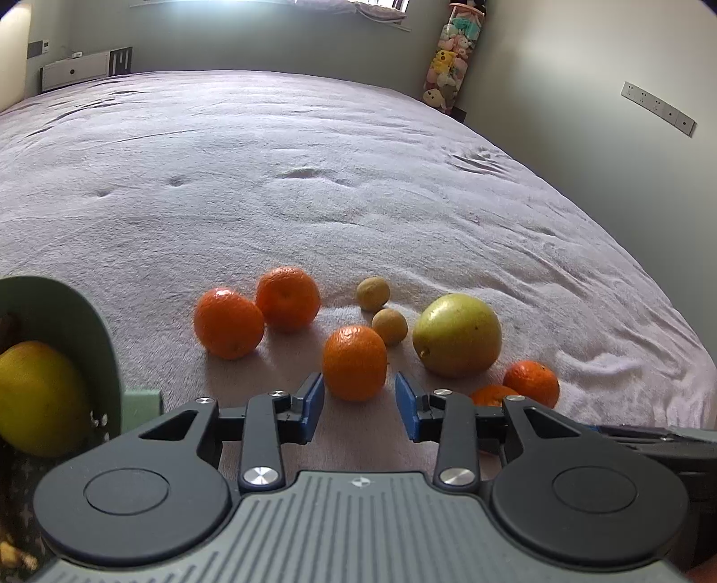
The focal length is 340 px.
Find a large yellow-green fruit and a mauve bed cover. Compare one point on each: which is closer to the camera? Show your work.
Large yellow-green fruit: at (457, 334), depth ≈ 20.9 cm
Mauve bed cover: at (313, 180), depth ≈ 41.6 cm
Depths: 20.9 < 41.6
Closer to the camera: large yellow-green fruit
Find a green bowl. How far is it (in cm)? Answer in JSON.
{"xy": [84, 323], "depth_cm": 12.4}
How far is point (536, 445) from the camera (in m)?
0.067
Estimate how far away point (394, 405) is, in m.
0.210
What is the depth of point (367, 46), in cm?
175.0
